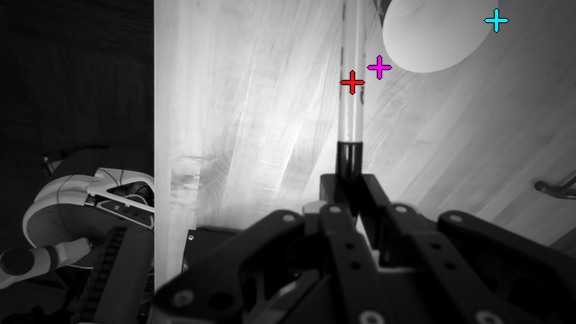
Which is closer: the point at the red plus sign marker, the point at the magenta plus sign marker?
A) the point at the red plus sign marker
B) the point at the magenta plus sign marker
A
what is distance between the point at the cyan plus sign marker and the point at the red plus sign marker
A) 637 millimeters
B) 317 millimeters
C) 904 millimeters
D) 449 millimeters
B
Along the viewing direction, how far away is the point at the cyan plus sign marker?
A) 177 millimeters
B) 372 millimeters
B
